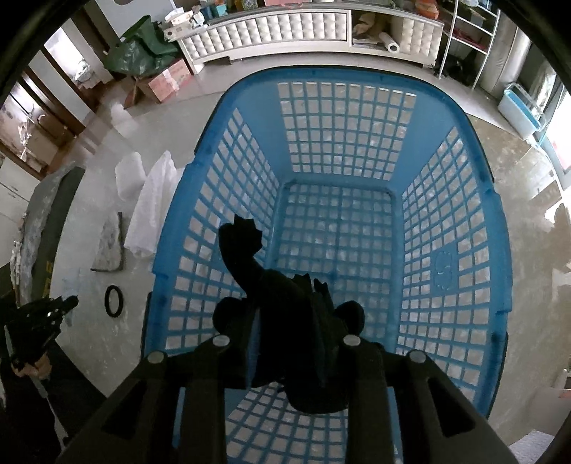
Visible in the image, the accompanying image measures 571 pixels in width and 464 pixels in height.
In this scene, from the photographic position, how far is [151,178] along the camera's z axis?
237 mm

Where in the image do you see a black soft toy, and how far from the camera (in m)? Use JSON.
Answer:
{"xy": [293, 310], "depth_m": 0.116}

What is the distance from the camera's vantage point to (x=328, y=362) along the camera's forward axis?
68 millimetres

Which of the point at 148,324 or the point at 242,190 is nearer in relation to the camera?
the point at 148,324

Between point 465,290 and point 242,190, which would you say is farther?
point 242,190

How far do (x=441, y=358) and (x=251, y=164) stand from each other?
0.640ft

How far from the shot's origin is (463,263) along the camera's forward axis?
0.349 ft

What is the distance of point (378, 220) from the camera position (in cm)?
21.1

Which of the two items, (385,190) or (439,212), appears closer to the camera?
(439,212)

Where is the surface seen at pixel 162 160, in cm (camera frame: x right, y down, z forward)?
(-15.0, -10.0, 22.2)

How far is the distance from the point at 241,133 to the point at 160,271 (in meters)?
0.104

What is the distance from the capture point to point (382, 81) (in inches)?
4.61

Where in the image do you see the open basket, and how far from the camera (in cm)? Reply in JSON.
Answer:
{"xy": [357, 71], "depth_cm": 11.7}

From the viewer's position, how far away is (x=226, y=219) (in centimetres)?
13.7

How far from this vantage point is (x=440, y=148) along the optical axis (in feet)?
0.423

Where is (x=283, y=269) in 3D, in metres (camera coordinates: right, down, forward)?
(-0.004, 0.025, 0.212)

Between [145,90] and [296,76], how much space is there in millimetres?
1663

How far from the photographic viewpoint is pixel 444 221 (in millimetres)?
135

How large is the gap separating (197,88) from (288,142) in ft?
4.560
